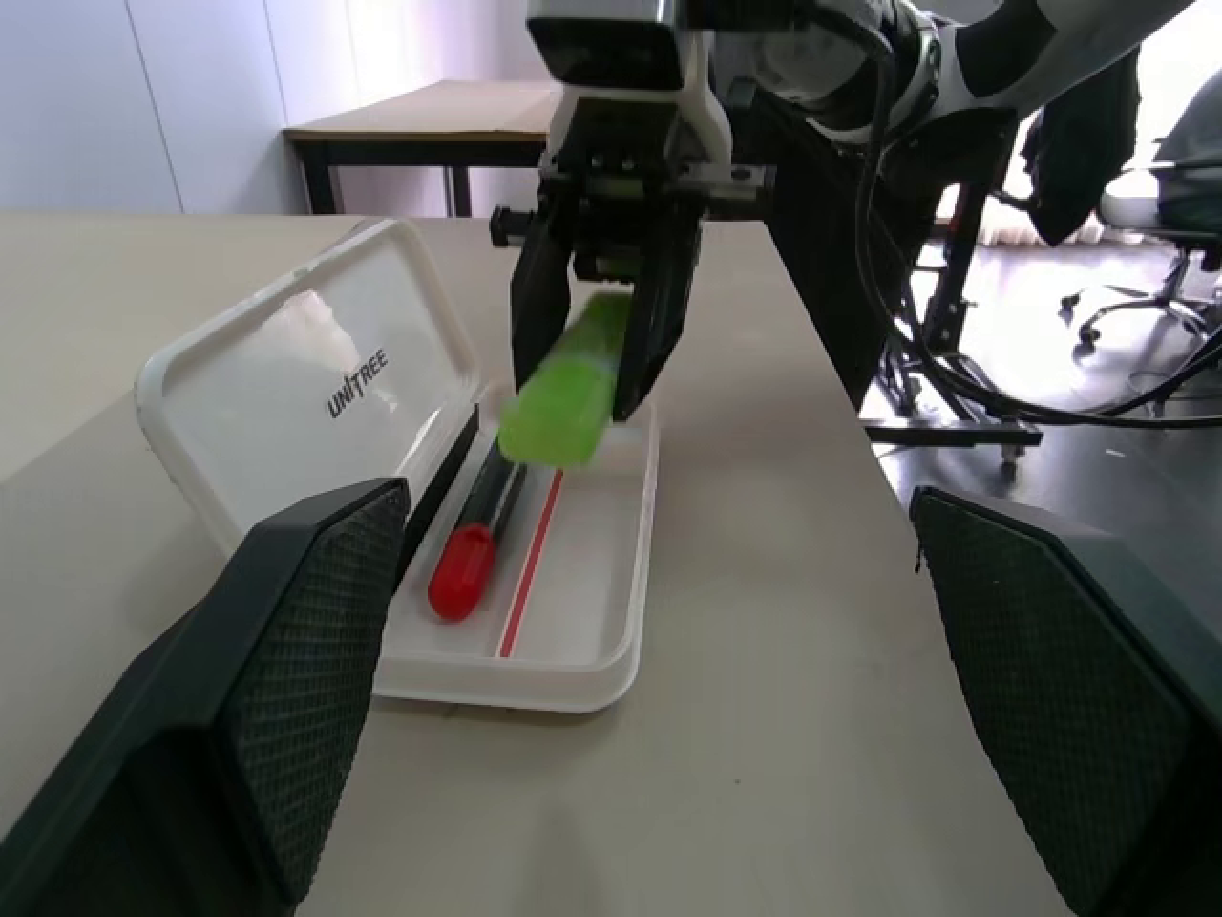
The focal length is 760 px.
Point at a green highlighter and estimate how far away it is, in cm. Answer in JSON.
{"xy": [554, 425], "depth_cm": 21.0}
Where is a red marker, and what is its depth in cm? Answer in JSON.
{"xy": [468, 558], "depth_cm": 24.4}
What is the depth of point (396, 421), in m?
0.29
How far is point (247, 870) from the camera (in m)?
0.06
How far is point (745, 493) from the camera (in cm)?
30.1
